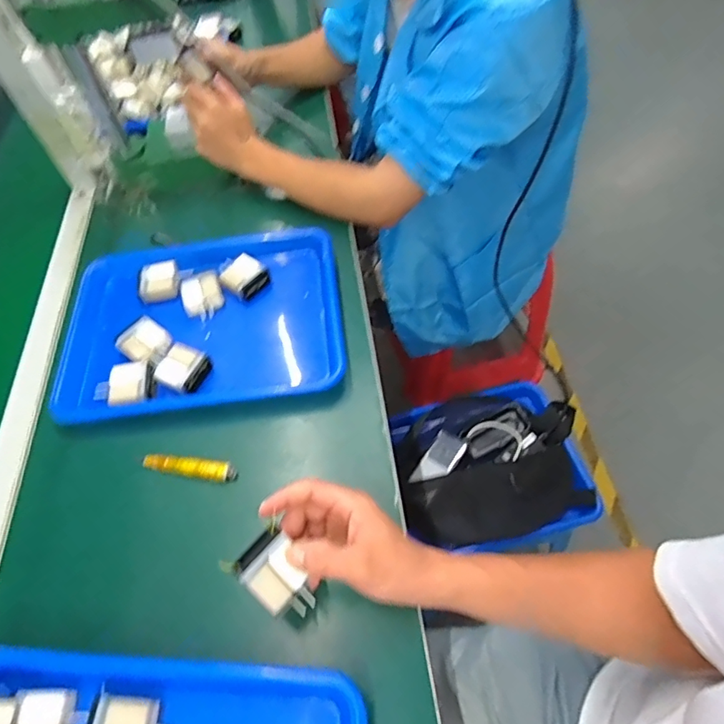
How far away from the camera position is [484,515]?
2.514 ft

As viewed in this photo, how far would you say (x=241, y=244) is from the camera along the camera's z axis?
0.657 m

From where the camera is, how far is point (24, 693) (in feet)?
1.224

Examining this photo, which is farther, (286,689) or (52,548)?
(52,548)

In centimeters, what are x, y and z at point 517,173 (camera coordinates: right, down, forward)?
(22.4, -27.5, 73.4)

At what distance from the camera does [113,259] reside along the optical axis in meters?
0.656

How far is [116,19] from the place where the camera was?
1.952 feet

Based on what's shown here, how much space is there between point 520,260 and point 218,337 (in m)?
0.562

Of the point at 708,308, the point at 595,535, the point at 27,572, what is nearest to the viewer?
the point at 27,572

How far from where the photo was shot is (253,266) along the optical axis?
2.081 ft

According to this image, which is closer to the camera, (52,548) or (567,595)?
(567,595)

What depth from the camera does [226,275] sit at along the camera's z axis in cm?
62.5

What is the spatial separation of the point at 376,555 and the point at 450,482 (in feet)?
1.331

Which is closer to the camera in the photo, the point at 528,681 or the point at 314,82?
the point at 528,681

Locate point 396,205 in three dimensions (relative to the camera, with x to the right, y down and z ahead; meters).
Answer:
(0.044, -0.207, 0.657)

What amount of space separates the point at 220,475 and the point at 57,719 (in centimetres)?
22.5

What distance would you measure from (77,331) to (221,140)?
0.339m

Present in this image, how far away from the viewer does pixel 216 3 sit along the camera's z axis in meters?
1.163

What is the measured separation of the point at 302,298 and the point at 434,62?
31.1 cm

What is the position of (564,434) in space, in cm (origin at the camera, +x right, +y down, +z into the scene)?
(32.6, 11.7, 82.2)

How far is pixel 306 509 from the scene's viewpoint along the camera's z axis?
421 mm

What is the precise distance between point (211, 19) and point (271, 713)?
114.5cm

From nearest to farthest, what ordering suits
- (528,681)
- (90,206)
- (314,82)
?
(528,681)
(90,206)
(314,82)
